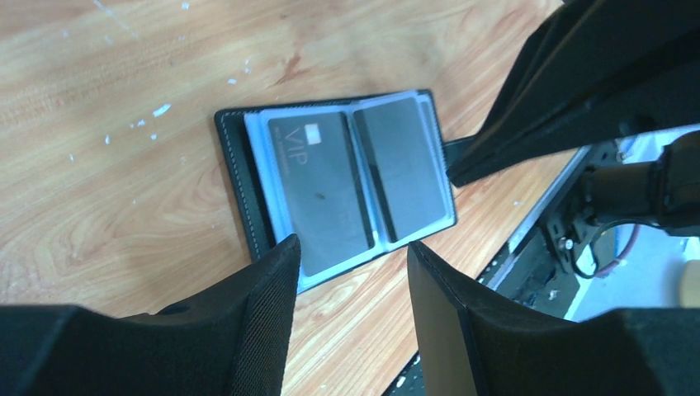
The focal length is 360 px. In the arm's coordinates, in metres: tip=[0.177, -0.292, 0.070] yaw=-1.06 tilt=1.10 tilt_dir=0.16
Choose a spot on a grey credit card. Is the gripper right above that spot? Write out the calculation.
Grey credit card: at (314, 153)
Where the gripper would land: (293, 244)
Gap right in the picture ≈ 0.005 m
Gap up in the picture ≈ 0.050 m
Picture right, in the arm's axes = (cos(yaw), sin(yaw)) = (cos(-1.06), sin(-1.06)) = (0.489, -0.872)
Picture up, in the arm's axes = (-sin(yaw), cos(yaw)) = (0.872, 0.489)
Move = gap right * picture right + gap up * picture up = 0.005 * (0.489, -0.872) + 0.050 * (0.872, 0.489) = (0.046, 0.020) m
Target = tip + move = (0.177, -0.292) + (0.046, 0.020) = (0.223, -0.272) m
Distance to move = sqrt(0.046^2 + 0.020^2) = 0.050 m
Lined up (within 0.02 m)? 0.050 >= 0.02, so no
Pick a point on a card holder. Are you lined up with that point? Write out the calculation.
Card holder: at (336, 161)
Where the gripper would land: (293, 244)
Gap right in the picture ≈ 0.020 m
Gap up in the picture ≈ 0.047 m
Picture right, in the arm's axes = (cos(yaw), sin(yaw)) = (cos(-1.06), sin(-1.06)) = (0.489, -0.872)
Picture up, in the arm's axes = (-sin(yaw), cos(yaw)) = (0.872, 0.489)
Move = gap right * picture right + gap up * picture up = 0.020 * (0.489, -0.872) + 0.047 * (0.872, 0.489) = (0.051, 0.006) m
Target = tip + move = (0.177, -0.292) + (0.051, 0.006) = (0.228, -0.286) m
Distance to move = sqrt(0.051^2 + 0.006^2) = 0.051 m
Lined up (within 0.02 m)? 0.051 >= 0.02, so no
